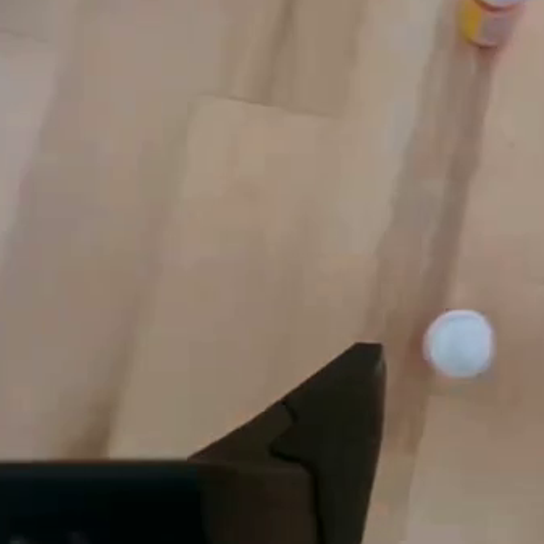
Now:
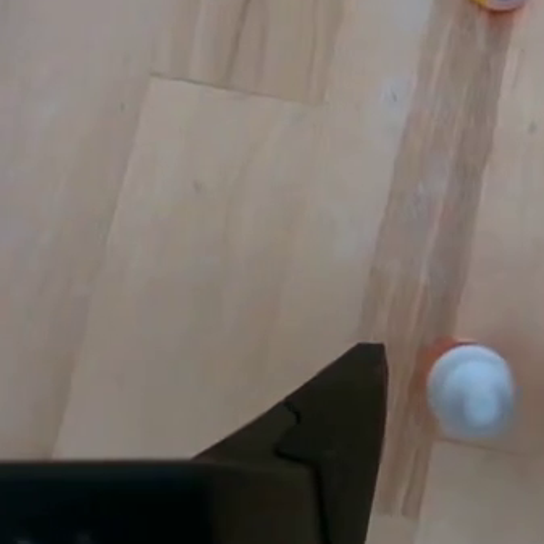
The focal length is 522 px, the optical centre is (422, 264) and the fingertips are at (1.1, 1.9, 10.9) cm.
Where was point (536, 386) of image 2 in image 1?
[514, 348]
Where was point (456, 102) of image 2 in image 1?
[450, 121]
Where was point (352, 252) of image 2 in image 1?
[365, 245]
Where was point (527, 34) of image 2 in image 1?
[508, 66]
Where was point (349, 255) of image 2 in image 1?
[363, 248]
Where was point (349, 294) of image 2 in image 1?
[362, 279]
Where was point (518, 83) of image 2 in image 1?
[501, 106]
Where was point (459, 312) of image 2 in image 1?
[451, 294]
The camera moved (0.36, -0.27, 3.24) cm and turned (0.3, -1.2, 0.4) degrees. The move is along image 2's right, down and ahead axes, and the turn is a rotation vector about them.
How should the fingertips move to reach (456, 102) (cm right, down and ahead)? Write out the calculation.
Same point in image 1: (450, 121)
Lens distortion: small
Without the rotation = (450, 121) rotated by (-0.3, 1.2, -0.4) degrees = (460, 124)
Parallax in y = 124 - 102 = 22 px
Pixels from centre = 124 - 264 = -140 px
Depth = (focal length · move down - pixels from centre · move ahead) / parallax = (522 · (-0.27) - (-140) · 3.24) / 22 = (-140.94 - (-453.6)) / 22 = 312.66 / 22 = 14.2 cm
Right of the camera = (x - centre x) · depth / focal length = (456 - 422) · 14.2 / 522 = 0.9 cm
Down from the camera = (y - centre y) · depth / focal length = (102 - 264) · 14.2 / 522 = -4.4 cm
Offset = (right, down, depth) - fingertips = (0.9, -4.4, 14.2) - (1.1, 1.9, 10.9) = (-0.2, -6.3, 3.3) cm
Between the fingers? no
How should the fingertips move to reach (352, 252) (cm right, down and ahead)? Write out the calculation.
Same point in image 1: (365, 245)
Lens distortion: small
Without the rotation = (365, 245) rotated by (-0.3, 1.2, -0.4) degrees = (376, 248)
Parallax in x = 376 - 352 = 24 px
Pixels from centre = 376 - 422 = -46 px
Depth = (focal length · move right - pixels from centre · move ahead) / parallax = (522 · 0.36 - (-46) · 3.24) / 24 = (187.92 - (-149.04)) / 24 = 336.96 / 24 = 14.0 cm
Right of the camera = (x - centre x) · depth / focal length = (352 - 422) · 14.0 / 522 = -1.9 cm
Down from the camera = (y - centre y) · depth / focal length = (252 - 264) · 14.0 / 522 = -0.3 cm
Offset = (right, down, depth) - fingertips = (-1.9, -0.3, 14.0) - (1.1, 1.9, 10.9) = (-3.0, -2.2, 3.1) cm
Between the fingers? no
